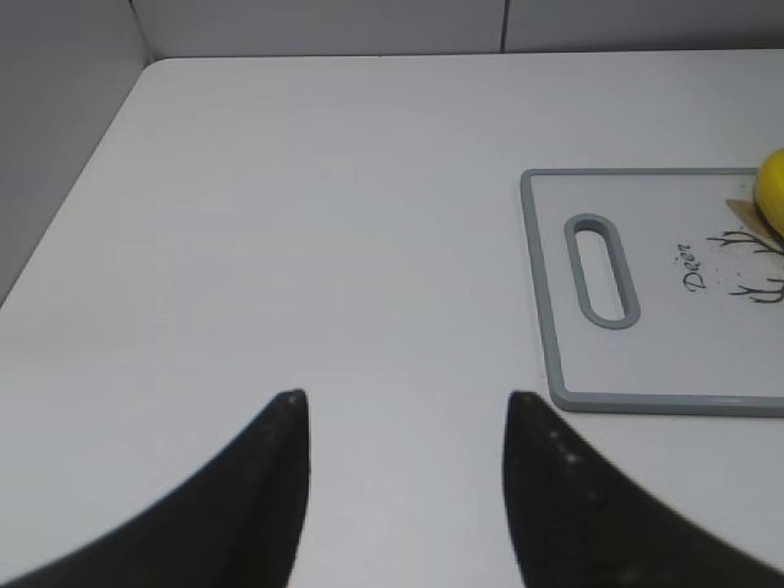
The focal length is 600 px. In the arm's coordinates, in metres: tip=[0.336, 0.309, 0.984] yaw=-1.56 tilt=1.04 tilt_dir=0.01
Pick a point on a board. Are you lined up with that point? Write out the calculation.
Board: at (692, 342)
Spot straight below the gripper: below the image
Offset right in the image ≈ 0.193 m
Offset up in the image ≈ 0.168 m
Image right, in the arm's axes = (cos(yaw), sin(yaw)) = (cos(-1.56), sin(-1.56)) = (0.011, -1.000)
Image up, in the arm's axes = (-sin(yaw), cos(yaw)) = (1.000, 0.011)
Move = offset right * image right + offset up * image up = 0.193 * (0.011, -1.000) + 0.168 * (1.000, 0.011) = (0.170, -0.191) m
New position = tip + move = (0.336, 0.309) + (0.170, -0.191) = (0.506, 0.118) m
Distance to move = sqrt(0.170^2 + (-0.191)^2) = 0.256 m
Lined up (within 0.02 m)? 0.256 >= 0.02, so no
